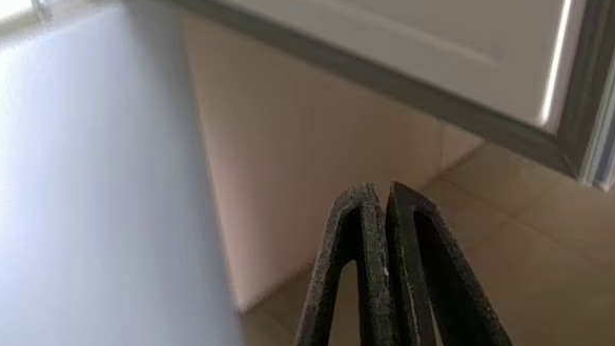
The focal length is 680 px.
* **pixel x=192, y=256 vs pixel x=532, y=28 closest:** Pixel x=532, y=28
* **pixel x=330, y=94 vs pixel x=608, y=54 closest:** Pixel x=608, y=54
* **pixel x=507, y=304 vs pixel x=237, y=7 closest:** Pixel x=237, y=7
* **pixel x=195, y=89 camera depth:** 1.00 m
